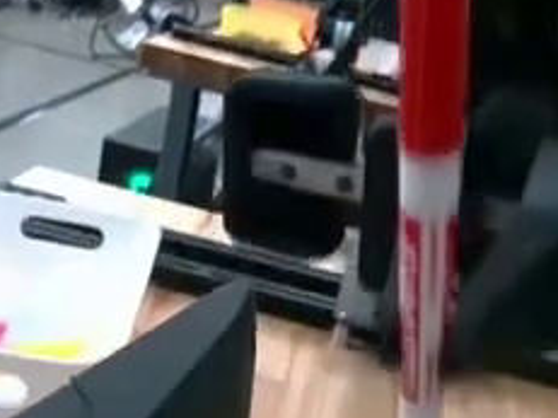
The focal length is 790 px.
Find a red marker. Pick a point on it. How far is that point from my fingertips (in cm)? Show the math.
Where the fingertips would meet: pixel (444, 329), depth ≈ 11.0 cm
Red marker: pixel (428, 172), depth ≈ 14.0 cm
Ahead = object depth - fingertip depth = 14.0 - 11.0 = 3.0 cm
Right of the fingertips ≈ 0.0 cm
Down from the fingertips ≈ -2.2 cm
Straight-line distance = √(ahead² + right² + down²) = √(3.0² + 0.0² + (-2.2)²) = 3.7 cm
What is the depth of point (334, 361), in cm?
60.0
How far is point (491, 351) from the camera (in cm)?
17.5
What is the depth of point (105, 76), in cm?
456.3
